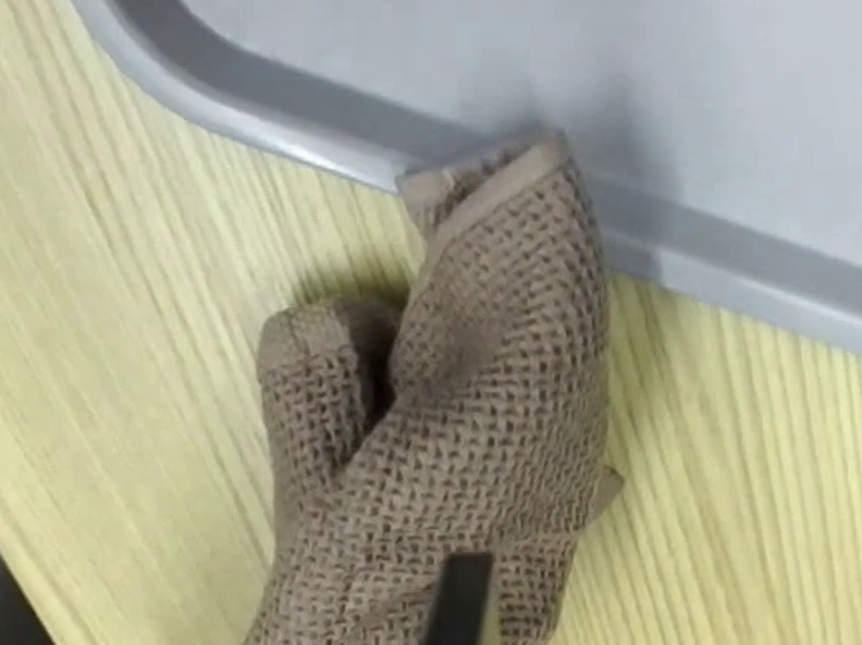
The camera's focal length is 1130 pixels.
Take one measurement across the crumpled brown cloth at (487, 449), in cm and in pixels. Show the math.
Physical size ≈ 10.3 cm
Edges: (264, 419), (610, 466)
Size in pixels = sqrt((610 - 264)^2 + (466 - 419)^2) = 349 px
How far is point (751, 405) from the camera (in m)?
0.36
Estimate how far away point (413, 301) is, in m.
0.33
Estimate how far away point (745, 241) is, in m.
0.32
